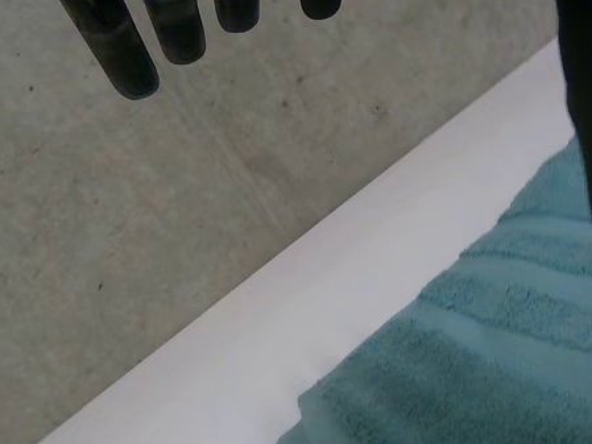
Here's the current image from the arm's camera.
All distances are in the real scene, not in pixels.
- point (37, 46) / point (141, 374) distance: 377 mm
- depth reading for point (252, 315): 557 mm
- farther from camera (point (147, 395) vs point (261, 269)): point (261, 269)
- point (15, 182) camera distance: 578 mm
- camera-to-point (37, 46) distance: 577 mm
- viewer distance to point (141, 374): 593 mm
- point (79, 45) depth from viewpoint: 590 mm
